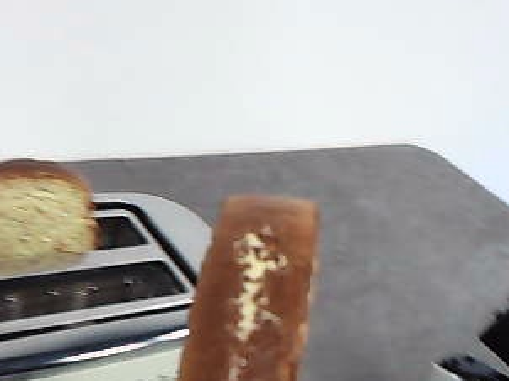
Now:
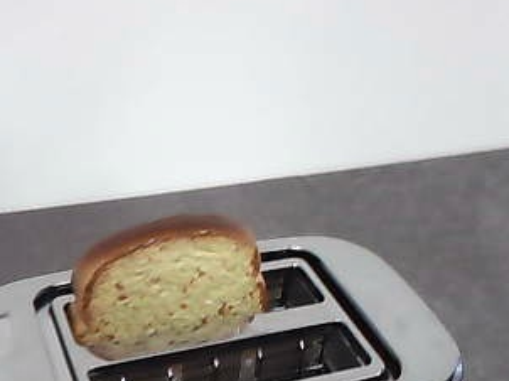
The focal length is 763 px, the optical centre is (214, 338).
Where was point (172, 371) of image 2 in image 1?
[14, 297]
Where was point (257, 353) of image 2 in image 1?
[88, 285]
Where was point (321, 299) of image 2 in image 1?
[144, 242]
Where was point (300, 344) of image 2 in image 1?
[126, 281]
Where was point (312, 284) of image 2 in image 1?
[137, 231]
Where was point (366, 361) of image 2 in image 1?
[182, 291]
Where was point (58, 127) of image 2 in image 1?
out of view
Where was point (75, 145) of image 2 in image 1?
out of view
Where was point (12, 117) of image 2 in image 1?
out of view
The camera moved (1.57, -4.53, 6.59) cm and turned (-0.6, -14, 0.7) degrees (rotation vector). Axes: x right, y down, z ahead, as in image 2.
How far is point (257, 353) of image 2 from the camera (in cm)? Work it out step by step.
Match in image 1: (88, 285)
Lens distortion: small
With the camera's turn undone = (88, 285) rotated by (0.6, 14, -0.7) degrees = (275, 278)
Disparity in y = 278 − 353 = -75 px
Pixels from centre = 278 − 338 = -60 px
Depth = (focal length × move down − pixels from centre × move ahead) / disparity = (763 × (-4.53) − (-60) × 6.59) / (-75) = (-3456.39 − (-395.4)) / (-75) = -3060.99 / (-75) = 40.8 cm
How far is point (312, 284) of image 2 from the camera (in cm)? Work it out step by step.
Match in image 1: (137, 231)
Lens distortion: small
With the camera's turn undone = (137, 231) rotated by (0.6, 14, -0.7) degrees = (323, 222)
Disparity in y = 222 − 284 = -62 px
Pixels from centre = 222 − 338 = -116 px
Depth = (focal length × move down − pixels from centre × move ahead) / disparity = (763 × (-4.53) − (-116) × 6.59) / (-62) = (-3456.39 − (-764.44)) / (-62) = -2691.95 / (-62) = 43.4 cm
